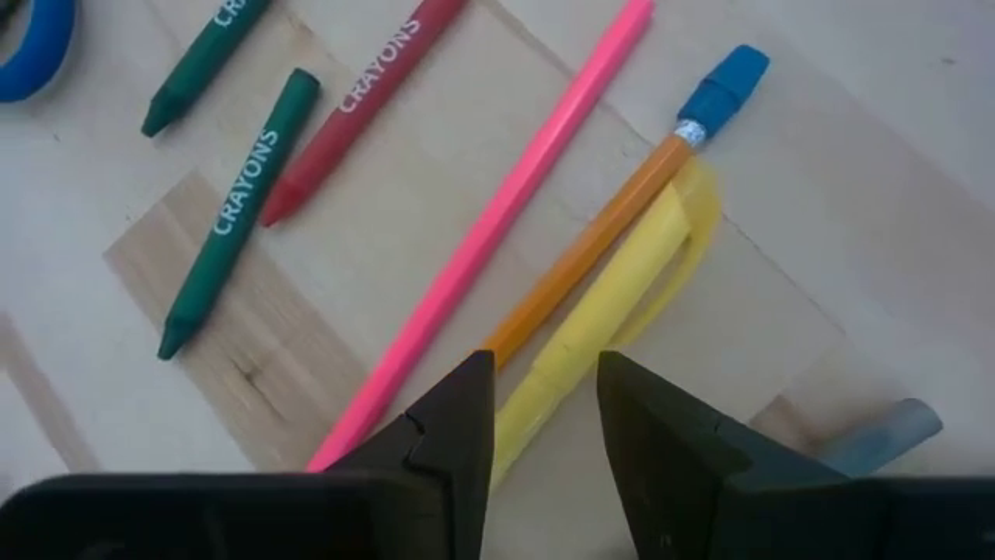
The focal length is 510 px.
Question: If this image were projected onto a see-through screen, is the orange pencil at pixel column 723, row 91 on the right or left for viewers behind the screen?
Answer: Left.

Question: From the camera's view, which way should the pink pencil at pixel column 613, row 49 be slid if it is meant to get closer to the red crayon at pixel column 381, row 78 sideways: left or right?
Answer: Left.

Question: If this image were mirrored top-to-bottom, would the yellow pen at pixel column 681, row 217 then be to the right or left of the red crayon at pixel column 381, row 78?
Answer: Right.

Question: Swinging the camera to the left, is the orange pencil at pixel column 723, row 91 lost from view earlier or later than the middle of the current shot?
Answer: Earlier.

